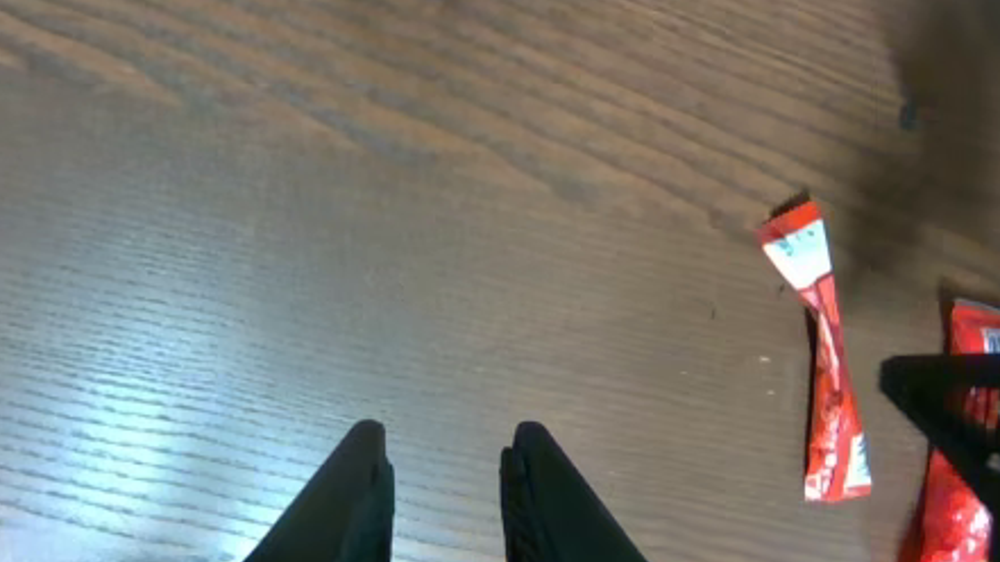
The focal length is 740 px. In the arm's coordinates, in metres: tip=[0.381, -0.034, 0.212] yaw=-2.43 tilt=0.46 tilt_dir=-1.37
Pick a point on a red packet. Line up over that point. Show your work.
Red packet: at (794, 243)
Spot straight below the gripper: (314, 249)
Gap right in the picture ≈ 0.230 m
Gap up in the picture ≈ -0.001 m
Picture right, in the arm's axes = (cos(yaw), sin(yaw)) = (cos(-2.43), sin(-2.43)) = (-0.757, -0.653)
Picture up, in the arm's axes = (-sin(yaw), cos(yaw)) = (0.653, -0.757)
Move = gap right * picture right + gap up * picture up = 0.230 * (-0.757, -0.653) + (-0.001) * (0.653, -0.757) = (-0.175, -0.149) m
Goal = tip + move = (0.381, -0.034) + (-0.175, -0.149) = (0.206, -0.183) m
Length of the move = sqrt((-0.175)^2 + (-0.149)^2) = 0.230 m
Lined up already (within 0.02 m)? 0.230 >= 0.02, so no
